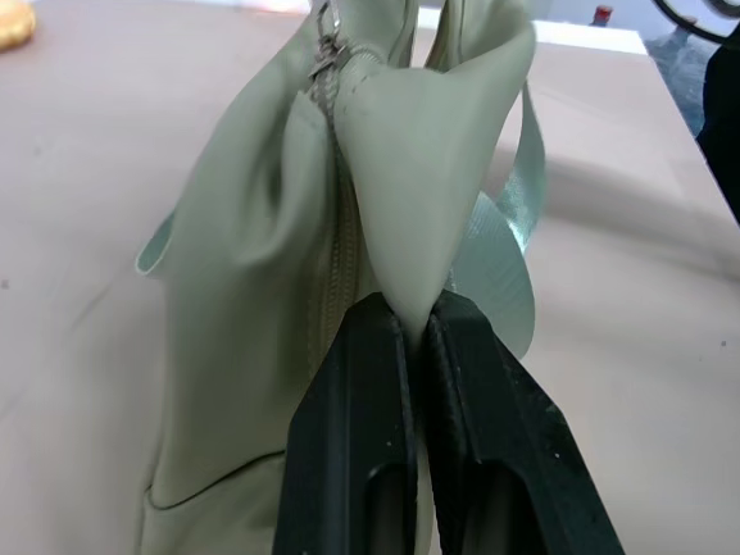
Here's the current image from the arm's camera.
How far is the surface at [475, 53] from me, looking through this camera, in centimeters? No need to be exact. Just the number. 12
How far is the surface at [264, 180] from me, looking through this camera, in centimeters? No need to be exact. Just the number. 10
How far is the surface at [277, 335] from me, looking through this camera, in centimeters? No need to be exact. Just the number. 10
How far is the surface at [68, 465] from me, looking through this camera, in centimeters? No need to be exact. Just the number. 20
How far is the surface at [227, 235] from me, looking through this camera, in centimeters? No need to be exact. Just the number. 10
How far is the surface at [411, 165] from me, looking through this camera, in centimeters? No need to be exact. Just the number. 9
